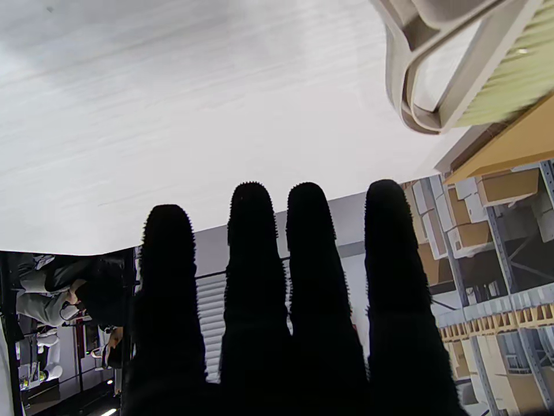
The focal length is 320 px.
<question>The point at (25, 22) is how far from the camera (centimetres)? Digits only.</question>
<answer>12.8</answer>
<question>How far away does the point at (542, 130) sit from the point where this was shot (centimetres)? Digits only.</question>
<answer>30.7</answer>
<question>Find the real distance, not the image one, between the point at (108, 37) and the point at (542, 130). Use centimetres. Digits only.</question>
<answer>37.3</answer>
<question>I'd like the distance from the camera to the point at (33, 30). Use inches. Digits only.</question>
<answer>5.3</answer>
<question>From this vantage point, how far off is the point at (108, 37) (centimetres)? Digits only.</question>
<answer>14.6</answer>
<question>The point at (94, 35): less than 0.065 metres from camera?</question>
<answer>No</answer>
